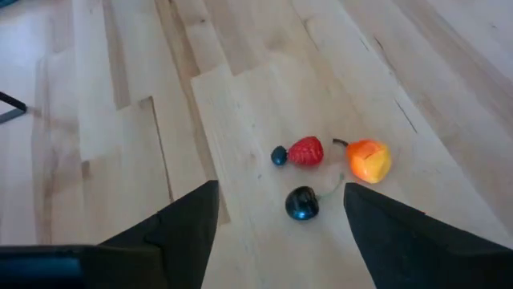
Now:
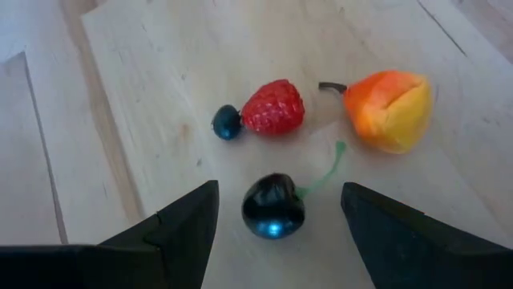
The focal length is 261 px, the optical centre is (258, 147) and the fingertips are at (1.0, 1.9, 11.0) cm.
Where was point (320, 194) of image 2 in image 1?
[328, 200]
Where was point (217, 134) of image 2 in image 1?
[273, 161]
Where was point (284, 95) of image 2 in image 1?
[313, 145]
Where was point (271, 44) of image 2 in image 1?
[307, 113]
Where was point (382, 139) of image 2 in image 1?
[363, 174]
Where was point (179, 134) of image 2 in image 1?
[248, 159]
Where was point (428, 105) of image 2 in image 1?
[386, 160]
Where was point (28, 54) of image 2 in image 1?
[154, 98]
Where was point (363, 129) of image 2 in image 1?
[354, 168]
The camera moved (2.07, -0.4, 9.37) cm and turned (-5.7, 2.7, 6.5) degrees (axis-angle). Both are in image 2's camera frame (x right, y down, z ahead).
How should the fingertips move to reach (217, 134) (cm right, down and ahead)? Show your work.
In image 1: (273, 161)
Lens distortion: small
Corrected for the turn = (273, 161) rotated by (5.7, -2.7, -6.5) degrees = (261, 134)
Parallax in x = 261 − 217 = 44 px
Pixels from centre = 261 − 258 = 3 px
Depth = (focal length × move right − pixels from centre × move ahead) / parallax = (261 × 2.07 − 3 × 9.37) / 44 = (540.27 − 28.11) / 44 = 512.16 / 44 = 11.6 cm
Right of the camera = (x − centre x) × depth / focal length = (217 − 258) × 11.6 / 261 = -1.8 cm
Down from the camera = (y − centre y) × depth / focal length = (134 − 147) × 11.6 / 261 = -0.6 cm
From the fingertips = (right, down, depth) − fingertips = (-1.8, -0.6, 11.6) − (1.0, 1.9, 11.0) = (-2.8, -2.5, 0.6) cm
Between the fingers? no
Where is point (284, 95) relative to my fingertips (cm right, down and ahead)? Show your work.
In image 1: (313, 145)
Lens distortion: small
Corrected for the turn = (313, 145) rotated by (5.7, -2.7, -6.5) degrees = (299, 114)
Parallax in y = 114 − 95 = 19 px
Pixels from centre = 114 − 147 = -33 px
Depth = (focal length × move down − pixels from centre × move ahead) / parallax = (261 × (-0.4) − (-33) × 9.37) / 19 = (-104.4 − (-309.21)) / 19 = 204.81 / 19 = 10.8 cm
Right of the camera = (x − centre x) × depth / focal length = (284 − 258) × 10.8 / 261 = 1.1 cm
Down from the camera = (y − centre y) × depth / focal length = (95 − 147) × 10.8 / 261 = -2.2 cm
From the fingertips = (right, down, depth) − fingertips = (1.1, -2.2, 10.8) − (1.0, 1.9, 11.0) = (0.1, -4.1, -0.2) cm
Between the fingers? no
